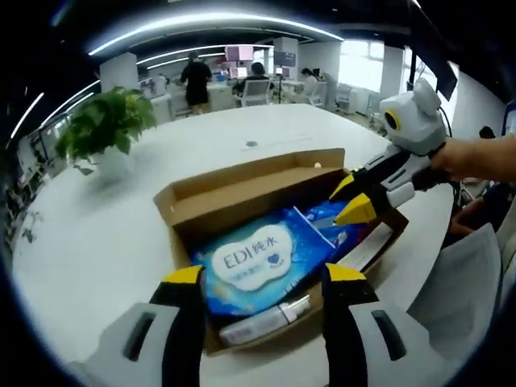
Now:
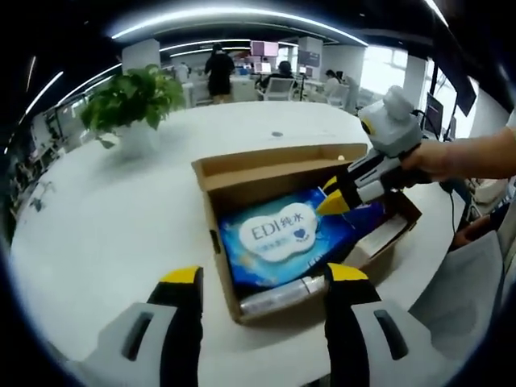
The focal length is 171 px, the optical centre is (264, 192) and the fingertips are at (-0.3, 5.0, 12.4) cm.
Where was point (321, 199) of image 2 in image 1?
[295, 218]
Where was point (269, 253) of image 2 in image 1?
[243, 282]
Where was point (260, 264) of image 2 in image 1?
[235, 294]
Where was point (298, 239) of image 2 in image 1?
[272, 265]
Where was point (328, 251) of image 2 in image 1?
[306, 275]
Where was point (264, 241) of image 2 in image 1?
[236, 270]
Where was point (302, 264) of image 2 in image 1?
[279, 291]
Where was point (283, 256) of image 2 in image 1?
[258, 284]
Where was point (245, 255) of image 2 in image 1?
[219, 285]
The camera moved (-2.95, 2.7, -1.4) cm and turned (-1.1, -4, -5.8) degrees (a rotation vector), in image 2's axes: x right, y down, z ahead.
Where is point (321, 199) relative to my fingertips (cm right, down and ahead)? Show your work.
Same point in image 1: (295, 218)
Lens distortion: small
Corrected for the turn = (295, 218) rotated by (1.1, 4, 5.8) degrees = (305, 219)
Parallax in y = 219 - 199 = 20 px
Pixels from centre = 219 - 192 = 27 px
Depth = (focal length * move down - pixels from centre * move ahead) / parallax = (171 * 2.7 - 27 * (-1.4)) / 20 = (461.7 - (-37.8)) / 20 = 499.5 / 20 = 25.0 cm
Right of the camera ~ 8.7 cm
Down from the camera ~ 1.1 cm
Offset = (right, down, depth) - fingertips = (8.7, 1.1, 25.0) - (-0.3, 5.0, 12.4) = (9.0, -3.9, 12.6) cm
Would the fingertips close on that exact spot? no
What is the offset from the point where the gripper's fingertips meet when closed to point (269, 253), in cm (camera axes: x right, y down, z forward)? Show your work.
Same point in image 1: (243, 282)
Lens distortion: too large to triangulate
Estimated depth ~ 20.3 cm
Right of the camera ~ 0.7 cm
Down from the camera ~ 7.7 cm
Offset = (right, down, depth) - fingertips = (0.7, 7.7, 20.3) - (-0.3, 5.0, 12.4) = (1.0, 2.7, 7.9) cm
Would the fingertips close on that exact spot? no
